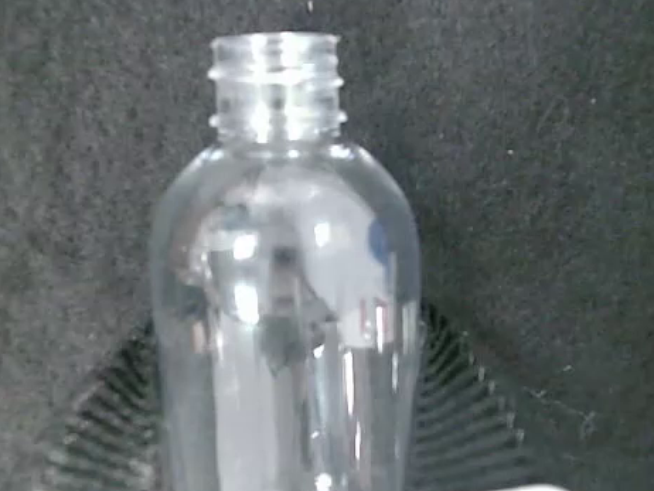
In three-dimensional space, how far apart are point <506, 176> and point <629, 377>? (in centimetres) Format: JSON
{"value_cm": 5.1}

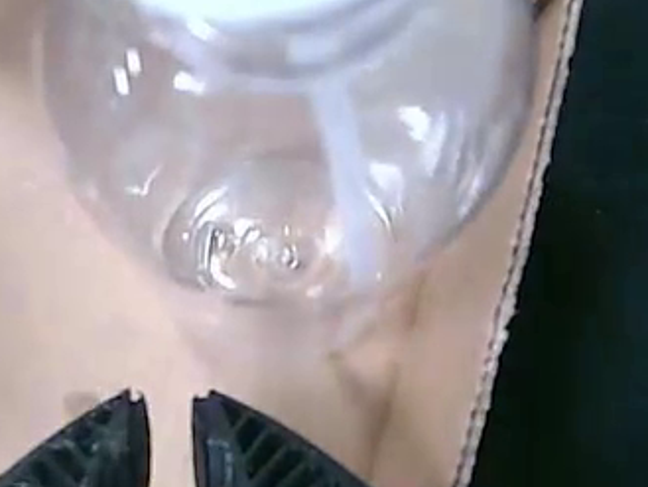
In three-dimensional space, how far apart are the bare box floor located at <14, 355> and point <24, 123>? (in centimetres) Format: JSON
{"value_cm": 4.3}

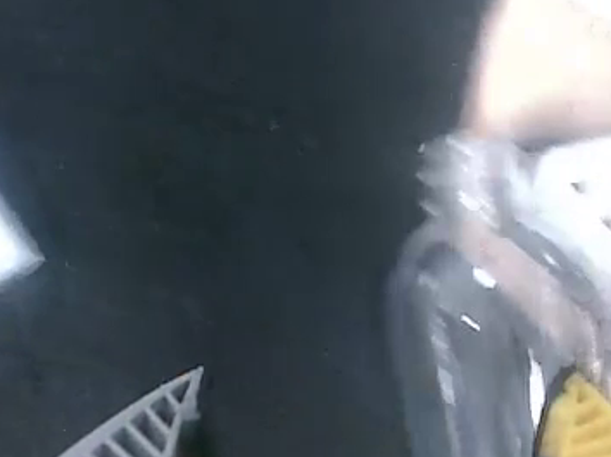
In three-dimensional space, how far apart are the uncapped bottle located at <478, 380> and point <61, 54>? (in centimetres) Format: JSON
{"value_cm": 12.4}

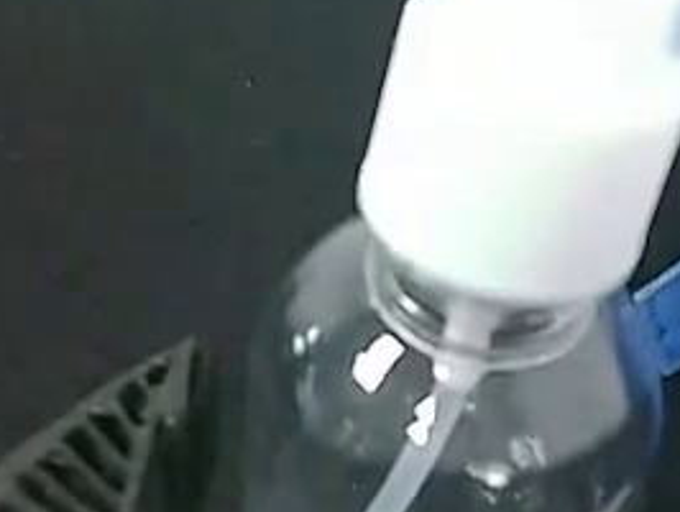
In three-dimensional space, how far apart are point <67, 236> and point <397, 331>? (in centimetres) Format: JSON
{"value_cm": 13.4}

